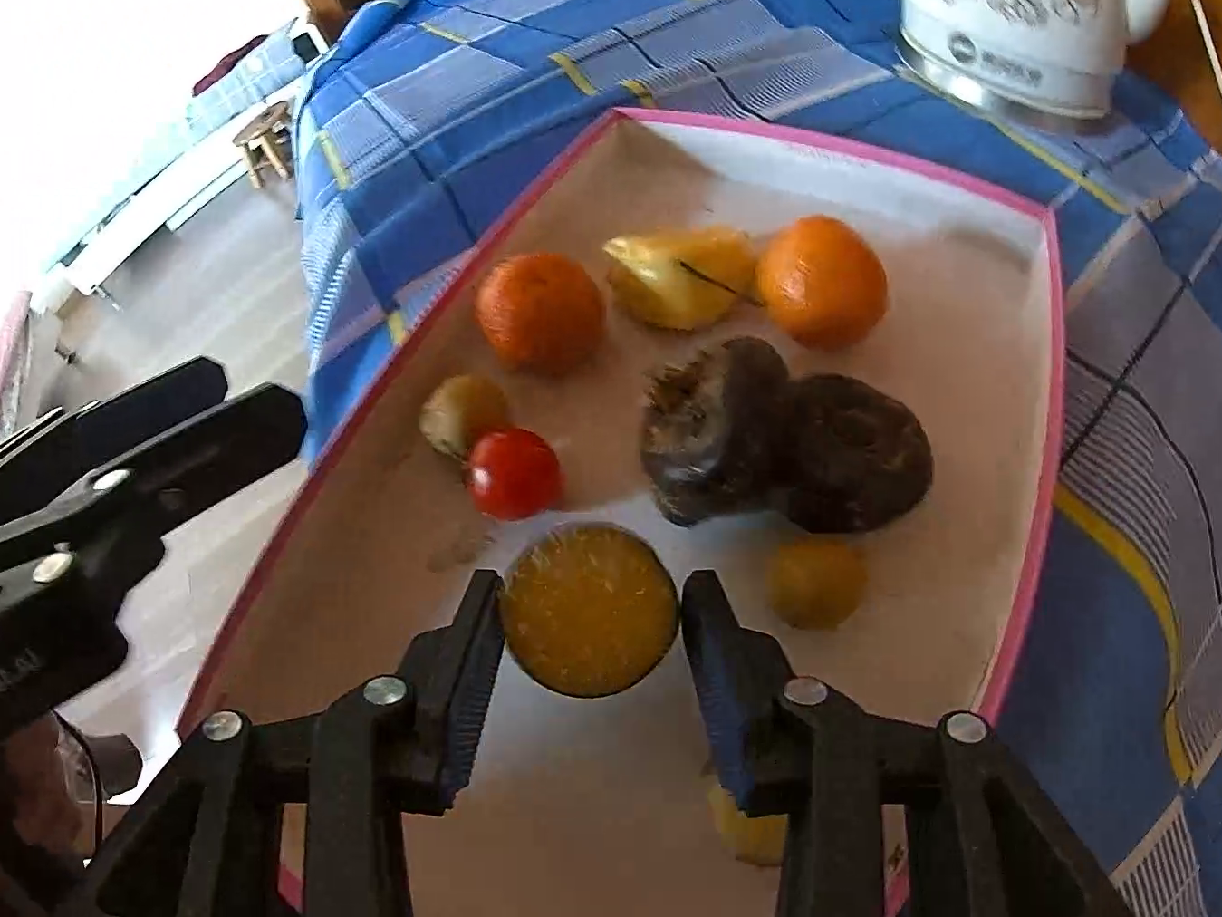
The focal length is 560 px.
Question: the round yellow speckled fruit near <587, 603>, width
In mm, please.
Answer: About 33 mm

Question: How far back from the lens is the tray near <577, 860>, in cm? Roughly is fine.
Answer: About 11 cm

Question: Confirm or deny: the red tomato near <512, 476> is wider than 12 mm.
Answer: Yes

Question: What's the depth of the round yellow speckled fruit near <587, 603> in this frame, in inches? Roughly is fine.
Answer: About 4 in

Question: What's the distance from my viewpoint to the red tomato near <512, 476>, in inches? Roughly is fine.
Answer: About 6 in

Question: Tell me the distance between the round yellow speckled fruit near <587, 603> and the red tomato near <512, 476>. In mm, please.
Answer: About 54 mm

